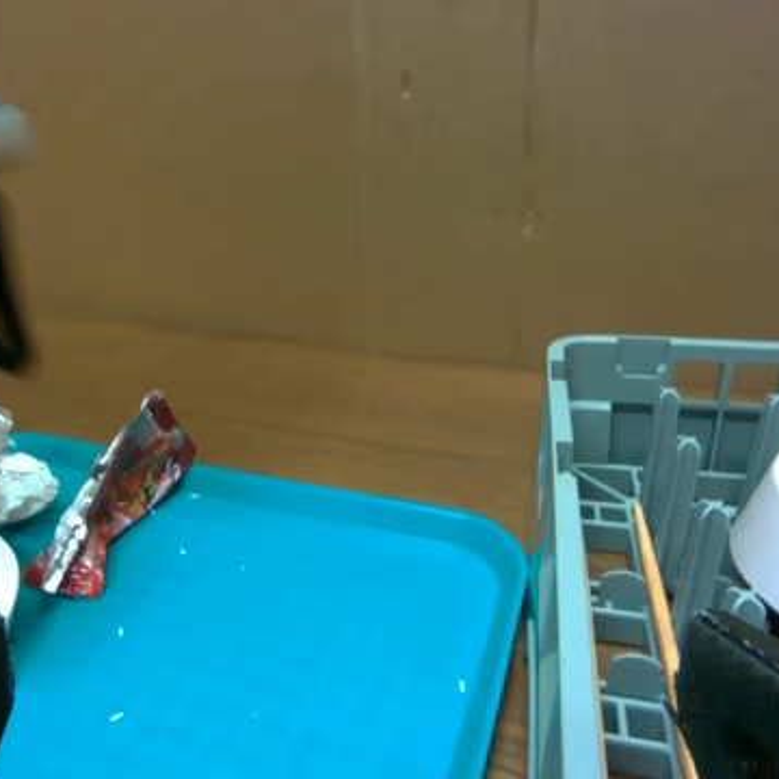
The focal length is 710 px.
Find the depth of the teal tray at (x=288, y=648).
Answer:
340 millimetres
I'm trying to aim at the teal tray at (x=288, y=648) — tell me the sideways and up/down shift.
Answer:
left 27 millimetres / down 185 millimetres
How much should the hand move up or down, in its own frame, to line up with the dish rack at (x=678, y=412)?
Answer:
down 113 millimetres
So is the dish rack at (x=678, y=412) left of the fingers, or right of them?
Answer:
right
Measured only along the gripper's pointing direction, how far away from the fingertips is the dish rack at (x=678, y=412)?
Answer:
296 millimetres
